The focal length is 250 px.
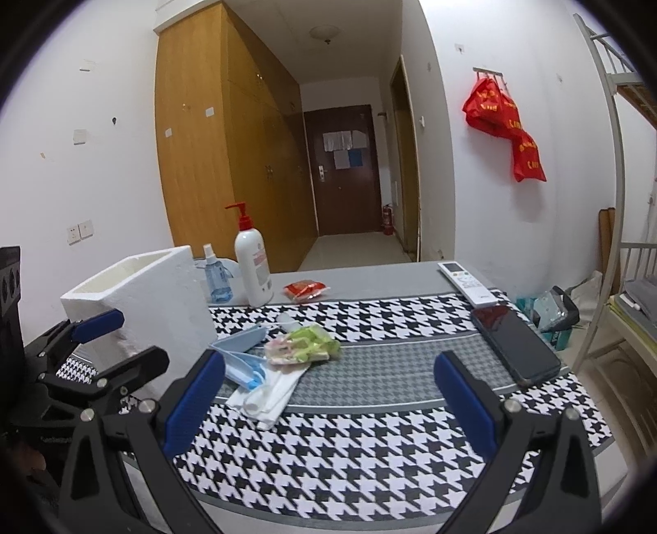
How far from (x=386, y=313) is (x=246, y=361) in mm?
233

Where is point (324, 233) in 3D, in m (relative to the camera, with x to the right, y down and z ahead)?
(-0.074, -0.744, 4.065)

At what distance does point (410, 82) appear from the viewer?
1.47 metres

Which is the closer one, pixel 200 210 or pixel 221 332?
pixel 221 332

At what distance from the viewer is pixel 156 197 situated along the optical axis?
1.37 m

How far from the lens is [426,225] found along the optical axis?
185.3 cm

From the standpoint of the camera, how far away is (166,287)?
0.905 feet

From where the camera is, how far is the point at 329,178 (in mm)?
3685

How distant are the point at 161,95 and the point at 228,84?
21.53 inches

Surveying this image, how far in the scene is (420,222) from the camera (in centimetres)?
204.2

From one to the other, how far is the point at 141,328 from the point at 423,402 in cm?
32.5

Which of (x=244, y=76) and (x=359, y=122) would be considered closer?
(x=244, y=76)

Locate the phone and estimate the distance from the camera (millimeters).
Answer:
(515, 343), 259 millimeters

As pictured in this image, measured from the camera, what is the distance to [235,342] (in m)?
0.33

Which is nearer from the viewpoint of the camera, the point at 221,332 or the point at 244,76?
the point at 221,332

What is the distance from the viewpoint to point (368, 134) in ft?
10.92

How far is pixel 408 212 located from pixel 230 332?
8.760 ft

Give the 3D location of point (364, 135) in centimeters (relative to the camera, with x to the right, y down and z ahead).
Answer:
(54.1, -218.5, 334.6)
